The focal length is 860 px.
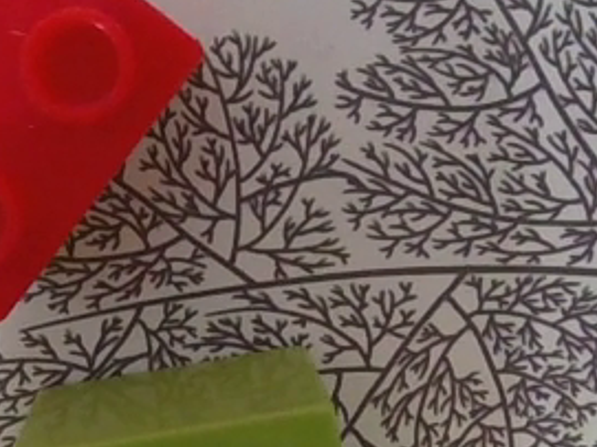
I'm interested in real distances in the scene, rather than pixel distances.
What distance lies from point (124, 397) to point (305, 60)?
0.135ft

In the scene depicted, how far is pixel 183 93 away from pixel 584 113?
0.04 m

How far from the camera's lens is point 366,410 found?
4.01 inches

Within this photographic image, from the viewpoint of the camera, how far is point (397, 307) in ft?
0.33

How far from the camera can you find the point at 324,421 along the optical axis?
83mm

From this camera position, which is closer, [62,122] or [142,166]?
[62,122]

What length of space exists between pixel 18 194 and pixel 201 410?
1.13 inches

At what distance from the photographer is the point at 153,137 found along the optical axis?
0.306ft

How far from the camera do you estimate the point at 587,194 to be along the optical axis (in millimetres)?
101

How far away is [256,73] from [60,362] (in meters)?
0.04

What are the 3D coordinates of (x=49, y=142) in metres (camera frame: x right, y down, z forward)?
(-0.021, -0.007, 0.072)

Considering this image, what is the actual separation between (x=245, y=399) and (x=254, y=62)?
0.04 metres

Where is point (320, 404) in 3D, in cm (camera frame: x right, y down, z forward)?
(0.2, 1.7, 8.4)

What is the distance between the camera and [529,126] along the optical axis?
99 mm

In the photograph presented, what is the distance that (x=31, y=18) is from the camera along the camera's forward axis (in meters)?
0.07

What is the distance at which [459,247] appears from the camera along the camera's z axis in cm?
10.0

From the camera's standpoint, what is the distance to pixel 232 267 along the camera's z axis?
97 millimetres

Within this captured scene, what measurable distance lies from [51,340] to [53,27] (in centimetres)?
4.1

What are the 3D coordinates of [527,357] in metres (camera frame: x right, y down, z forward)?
(0.026, 0.016, 0.103)

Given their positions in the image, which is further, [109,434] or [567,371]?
[567,371]

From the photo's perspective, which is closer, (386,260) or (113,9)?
(113,9)
